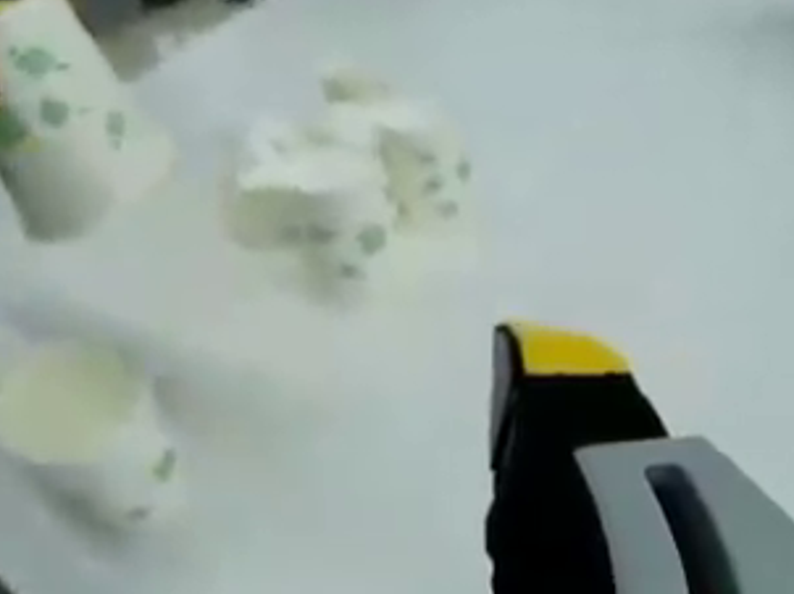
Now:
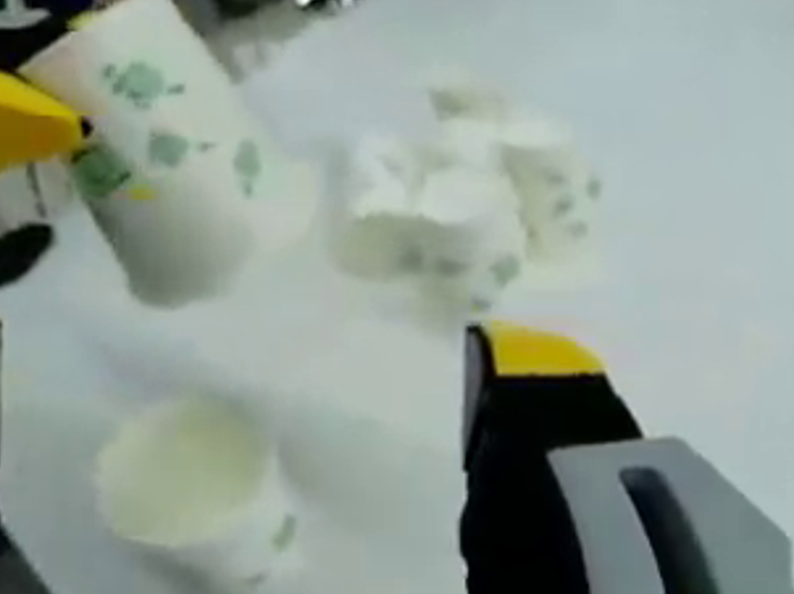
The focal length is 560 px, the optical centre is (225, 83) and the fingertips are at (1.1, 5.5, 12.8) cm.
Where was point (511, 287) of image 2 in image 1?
[378, 256]
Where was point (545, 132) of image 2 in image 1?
[417, 116]
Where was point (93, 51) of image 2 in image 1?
[3, 35]
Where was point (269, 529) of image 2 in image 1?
[148, 460]
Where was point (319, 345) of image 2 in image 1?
[206, 306]
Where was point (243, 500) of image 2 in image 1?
[116, 426]
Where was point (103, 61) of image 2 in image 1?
[9, 44]
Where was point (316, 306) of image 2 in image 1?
[205, 271]
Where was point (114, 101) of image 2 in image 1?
[17, 76]
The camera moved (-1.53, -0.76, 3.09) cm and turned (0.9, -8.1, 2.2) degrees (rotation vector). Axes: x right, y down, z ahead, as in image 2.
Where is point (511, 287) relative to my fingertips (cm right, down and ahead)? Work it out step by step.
Same point in image 1: (378, 256)
Lens distortion: too large to triangulate
Depth by eye ≈ 24.5 cm
Right of the camera ≈ 14.5 cm
Down from the camera ≈ 10.4 cm
Offset = (right, down, depth) − fingertips = (14.5, 10.4, 24.5) − (1.1, 5.5, 12.8) = (13.4, 4.9, 11.7) cm
Is that point where the fingertips would close? no
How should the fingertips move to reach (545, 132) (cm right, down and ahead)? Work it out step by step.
Same point in image 1: (417, 116)
Lens distortion: too large to triangulate
Depth by eye ≈ 27.9 cm
Right of the camera ≈ 18.1 cm
Down from the camera ≈ 2.8 cm
Offset = (right, down, depth) − fingertips = (18.1, 2.8, 27.9) − (1.1, 5.5, 12.8) = (17.0, -2.7, 15.1) cm
Is that point where the fingertips would close? no
